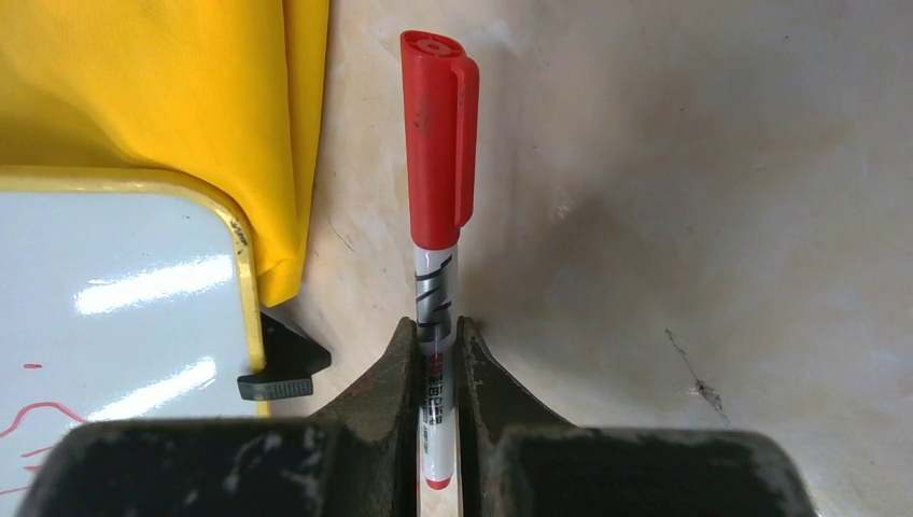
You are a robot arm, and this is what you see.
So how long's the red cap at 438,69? It's 4.3 cm long.
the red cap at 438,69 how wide I'd say 1.4 cm.
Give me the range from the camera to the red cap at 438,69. Its depth is about 8.2 cm.
